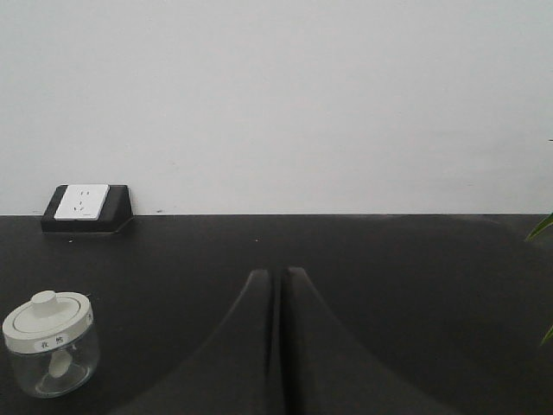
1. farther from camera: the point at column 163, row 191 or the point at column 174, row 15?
The point at column 163, row 191.
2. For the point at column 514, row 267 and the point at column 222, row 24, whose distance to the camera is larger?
The point at column 222, row 24.
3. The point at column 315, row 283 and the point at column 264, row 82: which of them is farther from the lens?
The point at column 264, row 82.
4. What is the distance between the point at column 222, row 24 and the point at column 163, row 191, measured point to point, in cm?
34.9 centimetres.
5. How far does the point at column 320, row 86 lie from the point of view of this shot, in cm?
78.3 centimetres.
